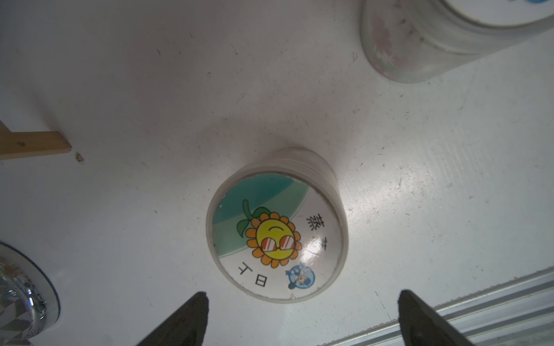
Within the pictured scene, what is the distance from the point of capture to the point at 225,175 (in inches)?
7.30

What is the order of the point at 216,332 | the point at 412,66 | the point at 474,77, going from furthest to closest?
the point at 216,332 > the point at 474,77 > the point at 412,66

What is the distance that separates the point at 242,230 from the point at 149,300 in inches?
9.38

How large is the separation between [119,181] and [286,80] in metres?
0.196

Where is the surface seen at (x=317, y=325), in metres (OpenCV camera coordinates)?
(0.027, 0.156, 0.232)

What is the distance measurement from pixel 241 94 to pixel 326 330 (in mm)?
258

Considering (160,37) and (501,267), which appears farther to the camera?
(501,267)

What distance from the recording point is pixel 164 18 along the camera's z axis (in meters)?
0.153

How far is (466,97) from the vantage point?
0.146 m

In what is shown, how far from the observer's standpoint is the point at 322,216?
102 millimetres

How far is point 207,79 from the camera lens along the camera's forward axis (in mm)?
162

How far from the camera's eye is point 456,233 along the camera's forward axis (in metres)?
0.179

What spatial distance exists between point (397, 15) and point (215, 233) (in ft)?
0.459

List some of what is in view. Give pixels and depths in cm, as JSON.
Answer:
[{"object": "sunflower seed container", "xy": [277, 224], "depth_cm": 10.6}]

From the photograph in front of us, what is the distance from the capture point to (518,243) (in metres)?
0.175

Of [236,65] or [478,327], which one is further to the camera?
[478,327]

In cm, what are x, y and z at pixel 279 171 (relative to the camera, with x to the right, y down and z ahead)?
(-0.7, -0.7, 10.0)

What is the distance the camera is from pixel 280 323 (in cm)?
23.6
